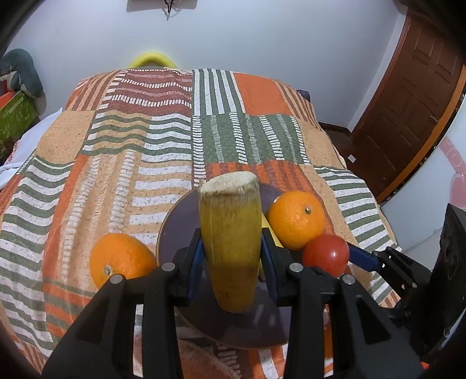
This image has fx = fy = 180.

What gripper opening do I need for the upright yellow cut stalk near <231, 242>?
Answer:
Approximately 3.1 cm
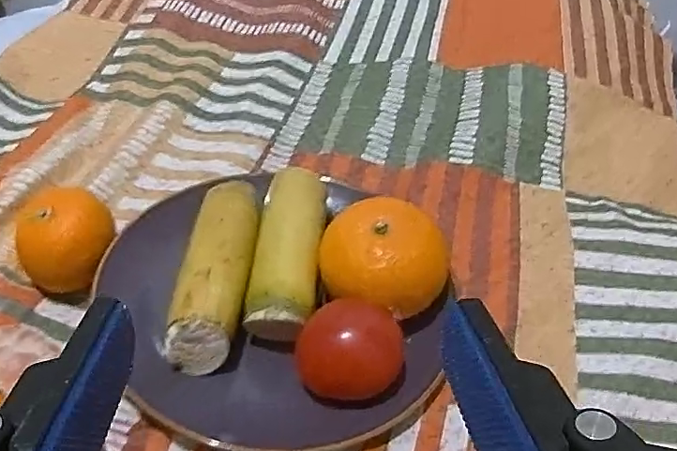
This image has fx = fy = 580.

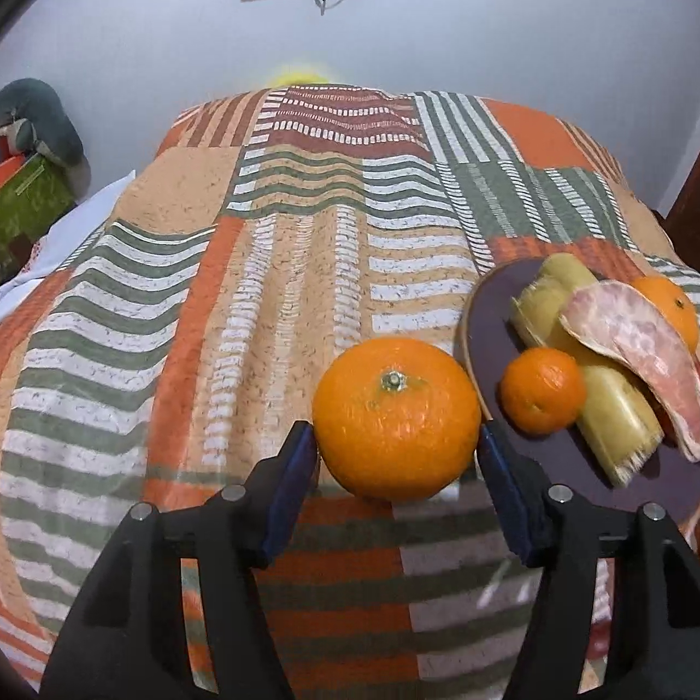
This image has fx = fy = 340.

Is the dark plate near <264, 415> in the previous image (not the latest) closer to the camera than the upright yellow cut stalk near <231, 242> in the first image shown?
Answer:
No
